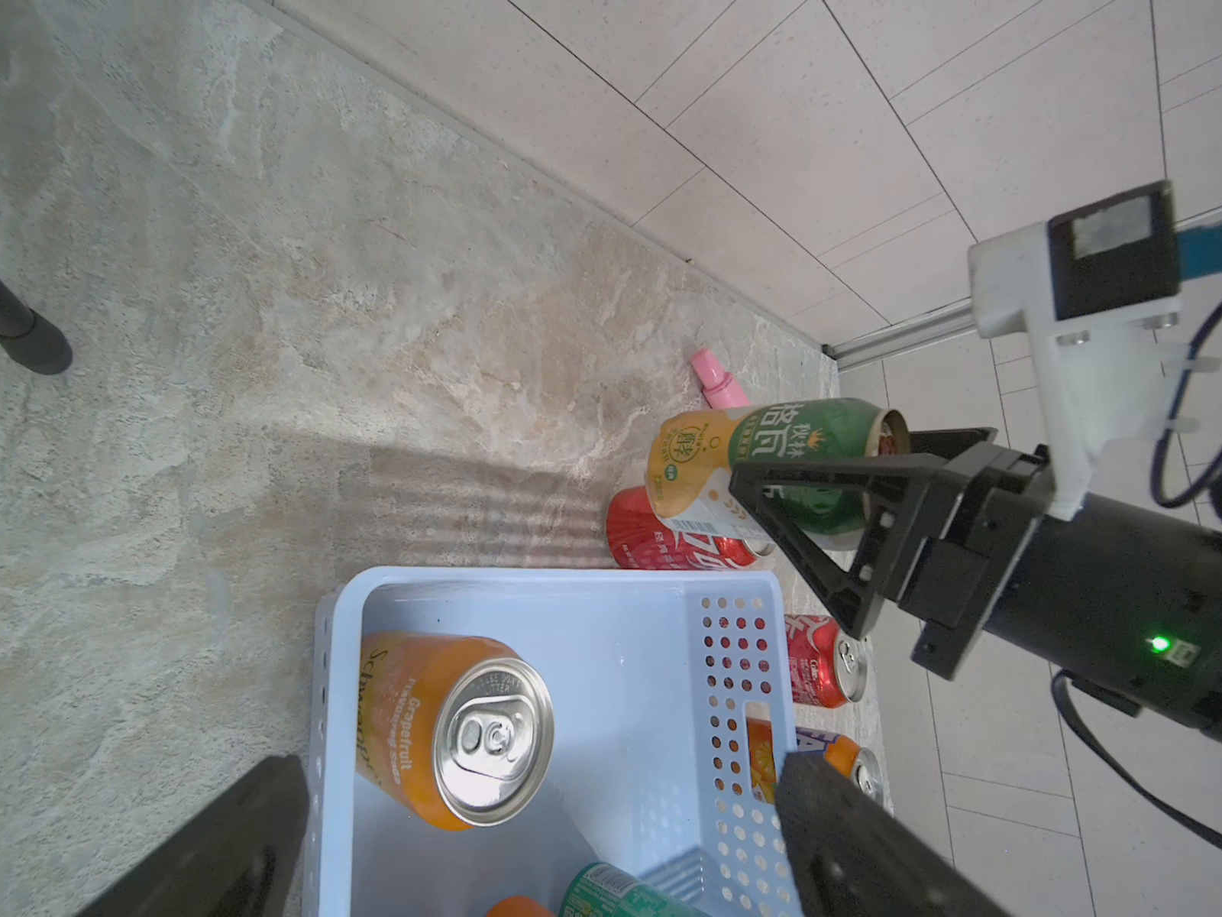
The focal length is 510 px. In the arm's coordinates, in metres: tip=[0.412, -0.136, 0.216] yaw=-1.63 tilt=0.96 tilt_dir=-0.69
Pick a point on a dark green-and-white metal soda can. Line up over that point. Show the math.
Dark green-and-white metal soda can: at (809, 434)
Spot straight below the gripper: (333, 701)
Gap right in the image ≈ 0.160 m
Gap up in the image ≈ 0.099 m
Image right, in the arm's axes = (cos(yaw), sin(yaw)) = (cos(-1.63), sin(-1.63)) = (-0.059, -0.998)
Image up, in the arm's axes = (-sin(yaw), cos(yaw)) = (0.998, -0.059)
Move = gap right × image right + gap up × image up = 0.160 × (-0.059, -0.998) + 0.099 × (0.998, -0.059) = (0.089, -0.166) m
Target = tip + move = (0.412, -0.136) + (0.089, -0.166) = (0.501, -0.302) m
Distance to move = √(0.089² + (-0.166)²) = 0.188 m
Lined up already (within 0.02 m)? 0.188 ≥ 0.02, so no
